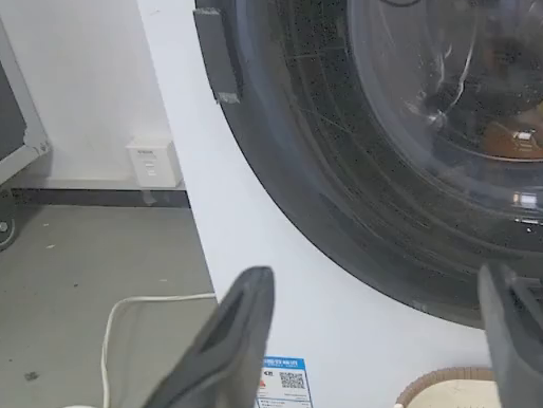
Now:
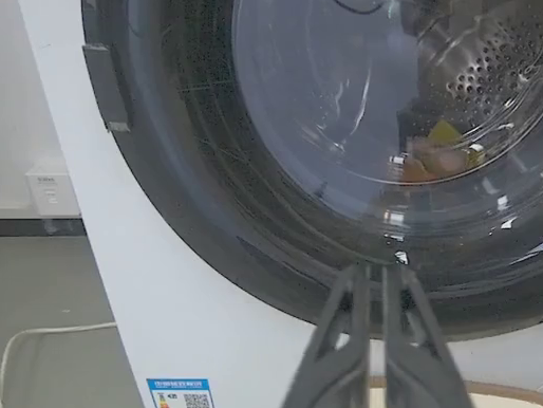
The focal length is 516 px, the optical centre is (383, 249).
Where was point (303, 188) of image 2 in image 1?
[413, 164]
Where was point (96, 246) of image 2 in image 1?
[199, 218]
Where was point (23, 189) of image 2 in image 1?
[124, 161]
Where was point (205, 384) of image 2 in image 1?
[301, 363]
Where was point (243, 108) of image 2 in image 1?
[354, 76]
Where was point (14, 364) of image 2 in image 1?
[117, 330]
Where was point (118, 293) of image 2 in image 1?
[220, 269]
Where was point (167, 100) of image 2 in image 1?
[277, 68]
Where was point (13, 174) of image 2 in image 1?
[115, 147]
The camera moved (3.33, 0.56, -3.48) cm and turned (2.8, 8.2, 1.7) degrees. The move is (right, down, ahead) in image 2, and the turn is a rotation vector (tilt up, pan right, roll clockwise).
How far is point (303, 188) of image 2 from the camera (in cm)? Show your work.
Match in image 1: (413, 164)
Lens distortion: small
Without the rotation = (413, 164) rotated by (-2.8, -8.2, -1.7) degrees = (337, 190)
Shift in x = 337 − 303 = 34 px
Pixels from centre = 337 − 383 = -46 px
Depth = (focal length × move right − pixels from centre × move ahead) ÷ shift = (516 × 3.33 − (-46) × (-3.48)) ÷ 34 = (1718.28 − 160.08) ÷ 34 = 1558.2 ÷ 34 = 45.8 cm
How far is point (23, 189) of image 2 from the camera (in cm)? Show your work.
Match in image 1: (124, 161)
Lens distortion: too large to triangulate
Estimated depth ≈ 105.5 cm
